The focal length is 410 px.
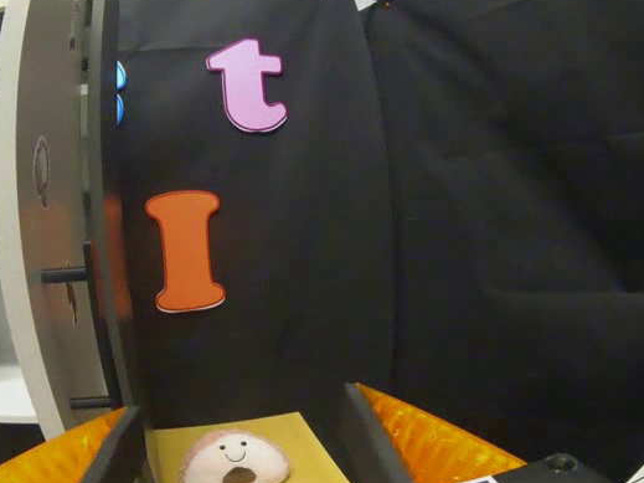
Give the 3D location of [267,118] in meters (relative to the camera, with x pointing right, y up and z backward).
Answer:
(-0.072, 0.199, -0.539)

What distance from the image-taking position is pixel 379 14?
2.244ft

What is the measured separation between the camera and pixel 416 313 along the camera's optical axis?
749mm

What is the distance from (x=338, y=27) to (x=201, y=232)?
47.1 centimetres

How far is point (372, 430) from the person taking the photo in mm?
111

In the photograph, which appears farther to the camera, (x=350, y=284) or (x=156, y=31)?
(x=350, y=284)

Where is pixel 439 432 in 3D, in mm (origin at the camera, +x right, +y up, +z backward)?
(39, -65, -105)

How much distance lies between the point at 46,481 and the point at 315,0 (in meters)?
0.767

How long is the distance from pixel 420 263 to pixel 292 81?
0.429 metres

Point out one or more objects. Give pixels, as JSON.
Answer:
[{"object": "pink plush toy", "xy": [233, 463]}]

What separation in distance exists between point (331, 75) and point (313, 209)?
10.12 inches

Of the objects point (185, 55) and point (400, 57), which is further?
point (400, 57)

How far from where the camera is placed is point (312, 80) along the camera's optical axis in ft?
1.894

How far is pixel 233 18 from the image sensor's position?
1.700 ft

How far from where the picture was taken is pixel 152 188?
459 mm

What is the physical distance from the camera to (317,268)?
1.946 ft

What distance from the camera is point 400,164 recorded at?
714mm
